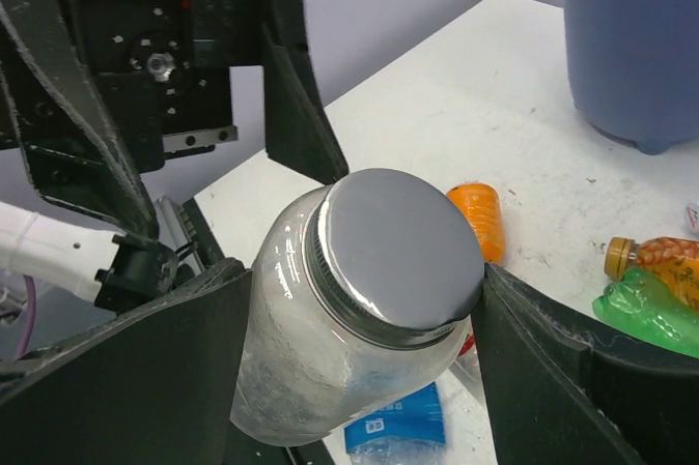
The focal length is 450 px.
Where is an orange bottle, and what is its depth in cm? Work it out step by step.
Pixel: (474, 198)
Edges: (465, 183), (504, 249)
Span in pixels = √((504 - 465)² + (249 - 183)²) = 77 px
Actual span ≈ 8.4 cm
Distance from the camera = focal length × actual span / span in pixels = 450 × 8.4 / 77 = 49.1 cm
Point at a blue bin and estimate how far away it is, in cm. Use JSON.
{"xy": [678, 32], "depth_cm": 40.2}
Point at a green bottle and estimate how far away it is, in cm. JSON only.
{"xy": [639, 309], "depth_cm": 36.4}
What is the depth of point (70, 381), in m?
0.059
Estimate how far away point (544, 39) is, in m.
0.735
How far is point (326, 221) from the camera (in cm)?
11.8
